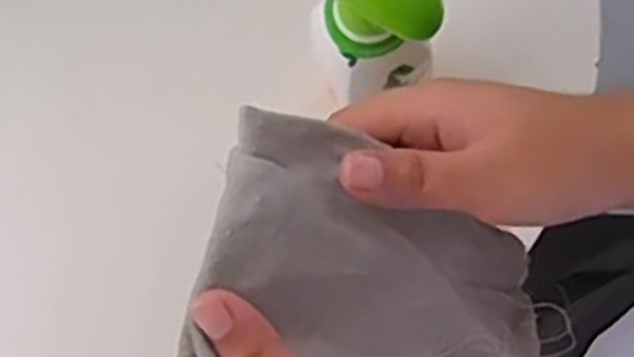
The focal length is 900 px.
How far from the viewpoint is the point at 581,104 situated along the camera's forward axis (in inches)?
12.15

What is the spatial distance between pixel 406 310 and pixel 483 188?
0.049m

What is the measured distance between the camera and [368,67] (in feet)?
1.583

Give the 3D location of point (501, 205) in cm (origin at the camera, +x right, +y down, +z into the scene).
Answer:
(6.3, 0.9, 30.3)

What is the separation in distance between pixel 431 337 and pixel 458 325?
12mm

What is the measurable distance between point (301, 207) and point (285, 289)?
0.027 metres

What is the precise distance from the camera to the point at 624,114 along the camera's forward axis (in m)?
0.307

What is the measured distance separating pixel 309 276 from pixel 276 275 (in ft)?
0.037

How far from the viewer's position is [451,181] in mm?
295

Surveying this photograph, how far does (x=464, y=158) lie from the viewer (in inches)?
11.56

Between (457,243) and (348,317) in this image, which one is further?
(457,243)

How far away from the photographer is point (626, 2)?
1.482 metres

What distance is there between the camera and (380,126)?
32.0 cm

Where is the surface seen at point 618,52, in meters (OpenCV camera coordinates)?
(0.515, -0.215, 1.509)

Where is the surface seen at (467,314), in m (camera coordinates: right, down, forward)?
(0.054, 0.049, 0.320)

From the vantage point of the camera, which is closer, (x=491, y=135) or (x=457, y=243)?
(x=491, y=135)

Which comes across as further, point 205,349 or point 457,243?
point 457,243

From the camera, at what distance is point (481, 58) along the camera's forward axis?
0.745 meters

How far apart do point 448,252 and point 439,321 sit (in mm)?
25

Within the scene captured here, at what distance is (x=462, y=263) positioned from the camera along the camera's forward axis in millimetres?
328
